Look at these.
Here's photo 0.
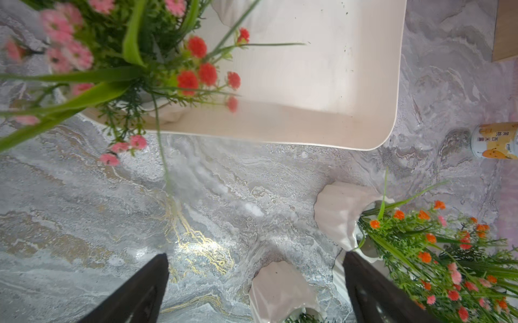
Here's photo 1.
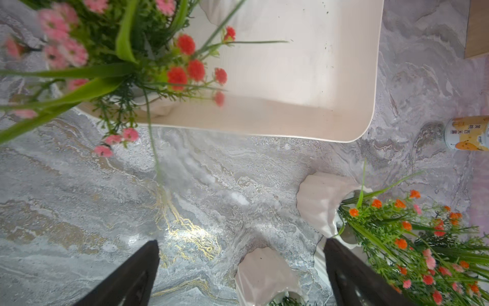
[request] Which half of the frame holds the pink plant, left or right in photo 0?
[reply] left
